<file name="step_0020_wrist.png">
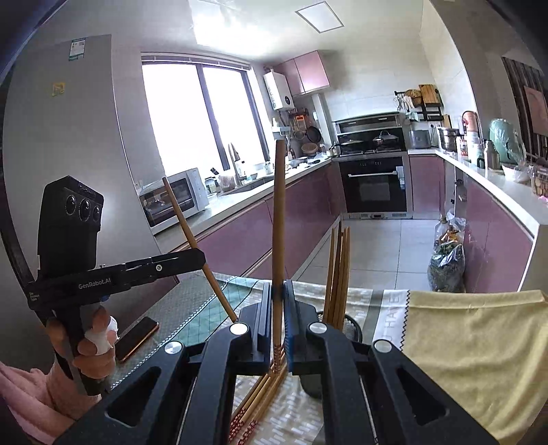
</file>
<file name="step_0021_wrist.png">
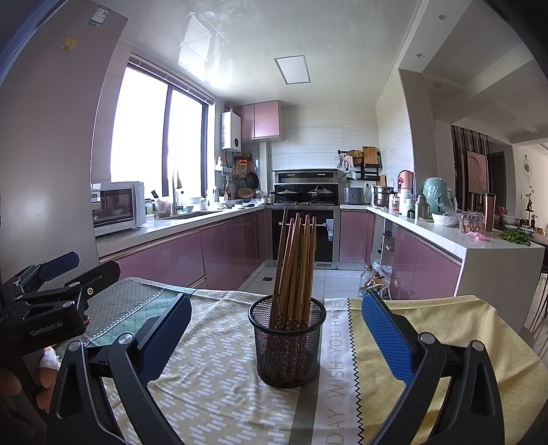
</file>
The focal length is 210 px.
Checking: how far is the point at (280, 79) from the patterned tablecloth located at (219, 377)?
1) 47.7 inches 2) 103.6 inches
2
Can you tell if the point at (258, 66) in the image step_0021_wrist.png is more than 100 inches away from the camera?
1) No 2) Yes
1
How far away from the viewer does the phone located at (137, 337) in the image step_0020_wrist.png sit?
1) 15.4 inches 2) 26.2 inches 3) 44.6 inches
1
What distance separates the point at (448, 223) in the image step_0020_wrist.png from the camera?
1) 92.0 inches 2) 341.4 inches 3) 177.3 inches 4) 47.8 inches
4
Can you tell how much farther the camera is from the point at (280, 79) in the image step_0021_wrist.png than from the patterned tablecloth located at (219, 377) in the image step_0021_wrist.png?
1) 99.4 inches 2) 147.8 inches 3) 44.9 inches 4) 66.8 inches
4
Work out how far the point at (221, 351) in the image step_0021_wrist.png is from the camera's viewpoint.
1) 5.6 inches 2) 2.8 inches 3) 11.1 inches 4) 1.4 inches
3
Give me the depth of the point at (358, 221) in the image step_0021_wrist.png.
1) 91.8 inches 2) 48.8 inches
1
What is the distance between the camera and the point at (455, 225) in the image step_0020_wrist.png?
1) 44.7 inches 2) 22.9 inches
1
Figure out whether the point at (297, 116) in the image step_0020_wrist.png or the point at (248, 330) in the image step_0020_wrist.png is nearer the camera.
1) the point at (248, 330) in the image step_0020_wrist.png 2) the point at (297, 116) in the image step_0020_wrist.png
1
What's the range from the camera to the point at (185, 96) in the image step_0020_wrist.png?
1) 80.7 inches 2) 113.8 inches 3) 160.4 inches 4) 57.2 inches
4
